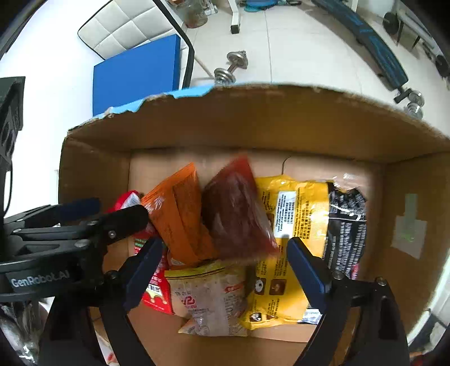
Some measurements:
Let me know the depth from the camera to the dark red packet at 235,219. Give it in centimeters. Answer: About 14.6 centimeters.
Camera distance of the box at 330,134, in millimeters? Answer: About 96 millimeters.
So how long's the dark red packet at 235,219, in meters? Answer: About 0.082 meters.
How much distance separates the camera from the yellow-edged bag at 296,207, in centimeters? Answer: About 12.8 centimeters.
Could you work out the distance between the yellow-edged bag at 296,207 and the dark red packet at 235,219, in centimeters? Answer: About 5.1 centimeters.
